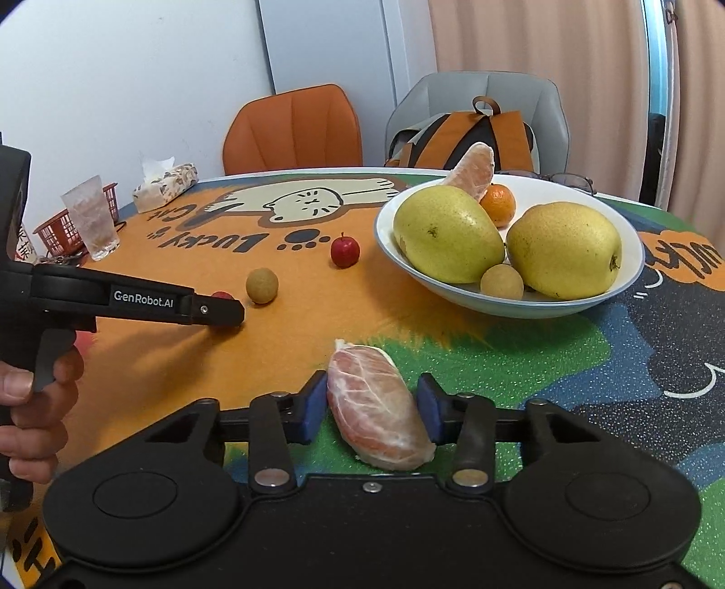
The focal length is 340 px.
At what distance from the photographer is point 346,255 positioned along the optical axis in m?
0.268

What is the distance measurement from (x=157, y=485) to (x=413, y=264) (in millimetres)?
191

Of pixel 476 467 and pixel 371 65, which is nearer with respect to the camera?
pixel 476 467

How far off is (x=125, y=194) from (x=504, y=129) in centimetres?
96.3

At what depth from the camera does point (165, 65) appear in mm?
682

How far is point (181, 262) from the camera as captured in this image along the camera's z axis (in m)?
0.336

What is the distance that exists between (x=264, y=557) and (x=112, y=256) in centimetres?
55.0

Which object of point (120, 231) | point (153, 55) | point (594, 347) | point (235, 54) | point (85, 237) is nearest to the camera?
point (594, 347)

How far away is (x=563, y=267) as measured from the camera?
0.539ft

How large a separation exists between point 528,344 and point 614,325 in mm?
69

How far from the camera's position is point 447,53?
114.0cm

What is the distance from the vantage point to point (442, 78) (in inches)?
29.01

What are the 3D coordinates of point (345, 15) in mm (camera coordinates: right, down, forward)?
(-87, -926, 808)

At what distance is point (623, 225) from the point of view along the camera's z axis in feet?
0.678

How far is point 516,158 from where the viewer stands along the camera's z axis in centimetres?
57.9

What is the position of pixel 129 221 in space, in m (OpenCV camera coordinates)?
(-0.499, -0.160, 0.548)

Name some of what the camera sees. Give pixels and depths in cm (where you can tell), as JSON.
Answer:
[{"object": "peeled pomelo segment", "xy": [375, 406], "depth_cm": 12.1}, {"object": "red basket", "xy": [59, 232]}, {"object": "white bowl", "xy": [630, 276], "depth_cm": 15.8}, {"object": "glass", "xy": [91, 218]}, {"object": "tissue box", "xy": [166, 185], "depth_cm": 55.1}]

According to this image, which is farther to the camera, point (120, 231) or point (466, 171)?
point (120, 231)
